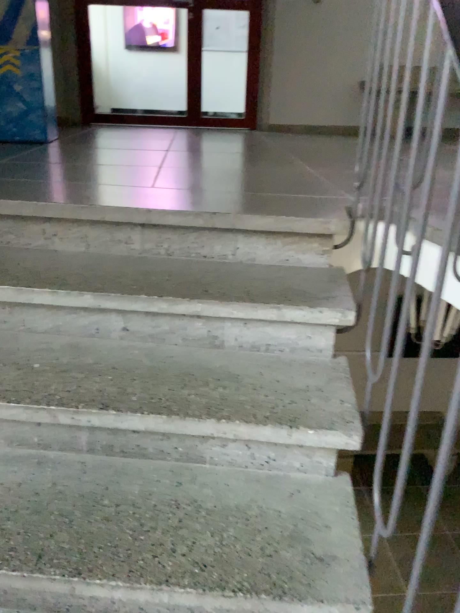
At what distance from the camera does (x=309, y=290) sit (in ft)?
4.81

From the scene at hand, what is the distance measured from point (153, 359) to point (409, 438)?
0.74 m

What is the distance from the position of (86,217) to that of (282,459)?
3.20 ft

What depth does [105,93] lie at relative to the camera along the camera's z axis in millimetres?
4855

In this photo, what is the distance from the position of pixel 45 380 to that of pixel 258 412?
0.54m

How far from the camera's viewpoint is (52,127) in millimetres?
3182

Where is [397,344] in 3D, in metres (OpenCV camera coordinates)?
(0.33, 0.09, 0.99)

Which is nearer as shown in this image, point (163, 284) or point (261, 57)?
point (163, 284)

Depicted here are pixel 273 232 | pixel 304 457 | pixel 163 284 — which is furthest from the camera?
pixel 273 232

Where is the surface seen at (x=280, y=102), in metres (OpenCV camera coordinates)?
(0.49, -1.87, 4.86)

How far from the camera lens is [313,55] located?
4.72m

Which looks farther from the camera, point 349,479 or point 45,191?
point 45,191

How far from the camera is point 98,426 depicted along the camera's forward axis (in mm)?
1200

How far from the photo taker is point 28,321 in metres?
1.48

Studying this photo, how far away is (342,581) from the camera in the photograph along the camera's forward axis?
3.15ft

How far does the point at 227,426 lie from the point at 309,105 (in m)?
4.34

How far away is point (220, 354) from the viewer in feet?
4.67

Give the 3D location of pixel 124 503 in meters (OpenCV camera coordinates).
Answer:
(-0.23, 0.45, 1.12)

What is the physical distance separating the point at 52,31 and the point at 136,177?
2119 mm

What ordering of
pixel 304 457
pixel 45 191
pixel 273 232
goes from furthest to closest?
pixel 45 191
pixel 273 232
pixel 304 457

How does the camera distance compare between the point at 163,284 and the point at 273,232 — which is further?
the point at 273,232

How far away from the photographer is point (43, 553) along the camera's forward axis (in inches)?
39.6

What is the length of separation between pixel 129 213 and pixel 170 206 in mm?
133
